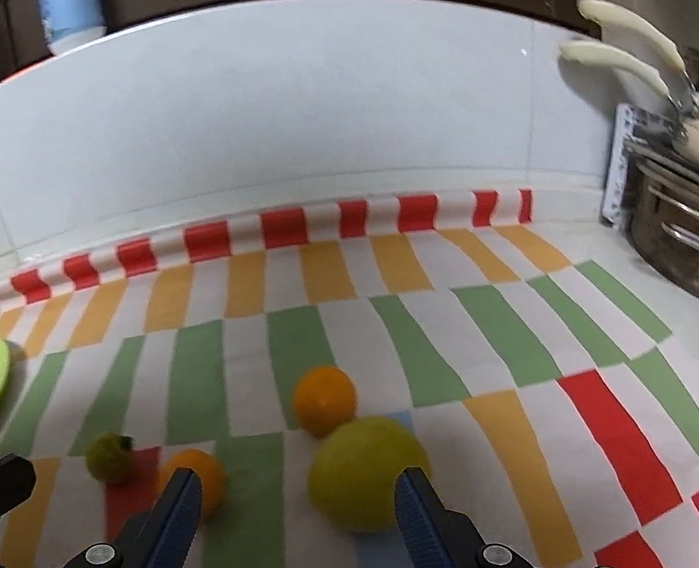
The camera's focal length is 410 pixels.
Prompt: Need depth of the large yellow-green citrus at (368, 473) from the camera. (Unit: mm) Just the number.
Response: 137

Prompt: Need depth of the surface at (106, 58) from the camera. (Unit: mm) Just the number.
Response: 285

Prompt: Need depth of the surface at (269, 45) from the camera. (Unit: mm) Just the number.
Response: 323

Prompt: Need depth of the surface at (161, 443) from the camera. (Unit: mm) Just the number.
Response: 196

